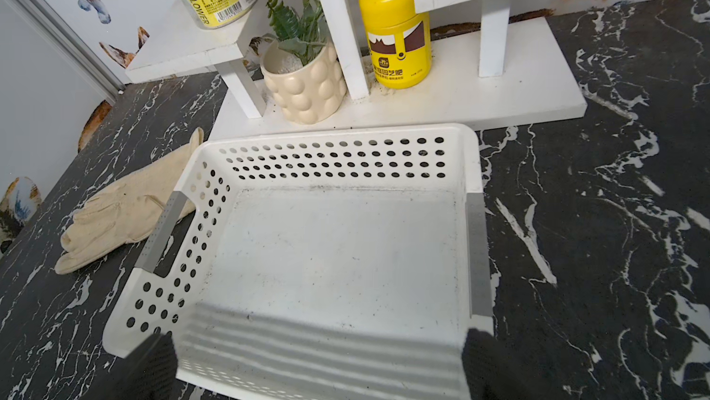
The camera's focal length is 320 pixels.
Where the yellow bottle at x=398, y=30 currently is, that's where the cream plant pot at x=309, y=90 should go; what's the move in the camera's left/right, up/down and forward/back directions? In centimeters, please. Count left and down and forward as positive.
(-9.7, -5.1, -4.1)
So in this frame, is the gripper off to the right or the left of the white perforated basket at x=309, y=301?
right
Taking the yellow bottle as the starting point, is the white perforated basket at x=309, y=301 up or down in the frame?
down
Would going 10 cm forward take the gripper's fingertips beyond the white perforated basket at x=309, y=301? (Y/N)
N.
